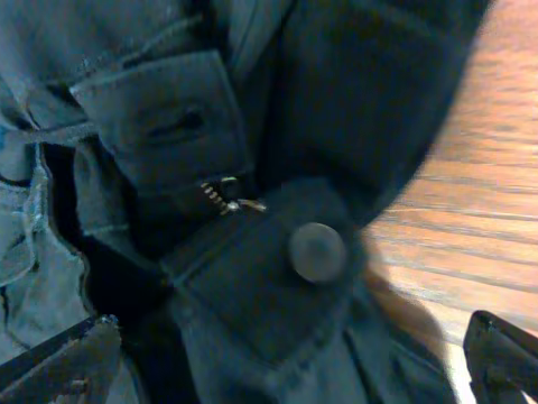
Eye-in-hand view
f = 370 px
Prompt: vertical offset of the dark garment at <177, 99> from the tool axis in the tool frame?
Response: 5 cm up.

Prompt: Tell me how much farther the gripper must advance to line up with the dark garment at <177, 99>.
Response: About 5 cm.

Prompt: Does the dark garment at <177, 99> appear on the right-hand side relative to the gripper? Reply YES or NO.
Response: NO.

